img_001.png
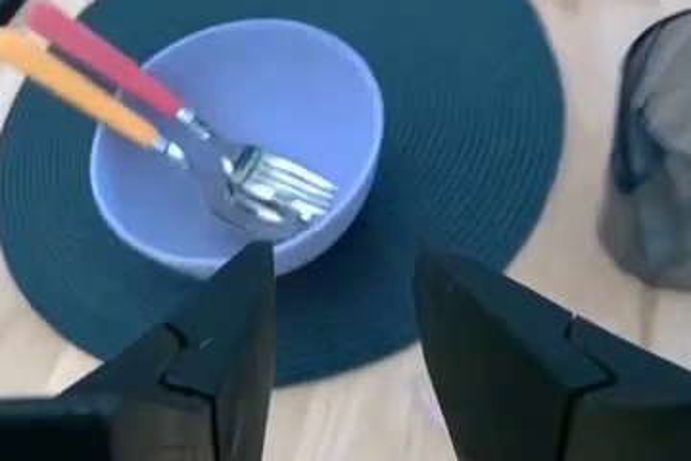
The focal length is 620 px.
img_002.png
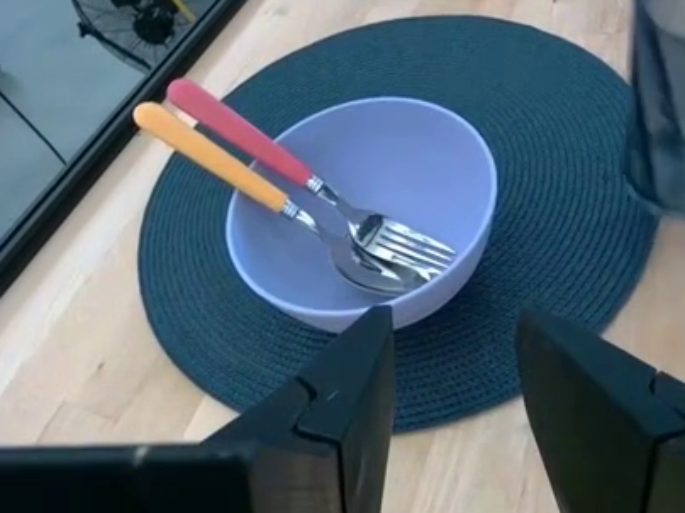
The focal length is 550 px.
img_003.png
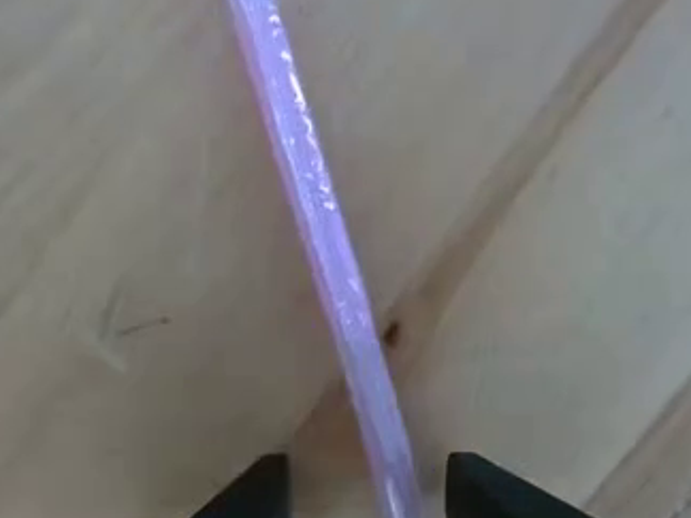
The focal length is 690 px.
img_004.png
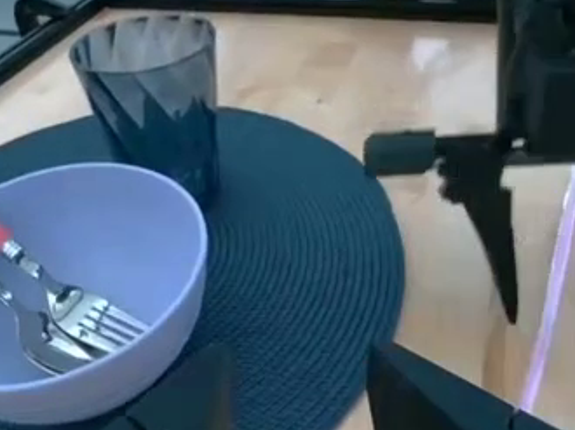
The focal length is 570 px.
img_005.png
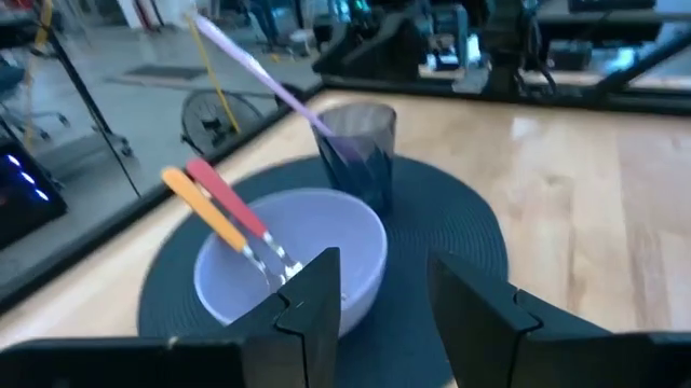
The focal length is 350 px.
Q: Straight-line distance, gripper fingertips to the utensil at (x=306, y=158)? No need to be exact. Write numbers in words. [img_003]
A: five centimetres
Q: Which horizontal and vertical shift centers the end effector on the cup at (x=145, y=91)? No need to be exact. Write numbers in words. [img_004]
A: seven centimetres left, four centimetres up
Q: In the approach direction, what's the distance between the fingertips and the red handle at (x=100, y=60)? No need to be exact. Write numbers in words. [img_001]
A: twenty-two centimetres
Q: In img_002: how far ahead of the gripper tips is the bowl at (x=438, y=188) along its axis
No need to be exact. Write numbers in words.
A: twenty-two centimetres
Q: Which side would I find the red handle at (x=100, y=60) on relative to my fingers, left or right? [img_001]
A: left
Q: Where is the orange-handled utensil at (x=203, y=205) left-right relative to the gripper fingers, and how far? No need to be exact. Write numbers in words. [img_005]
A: thirteen centimetres left
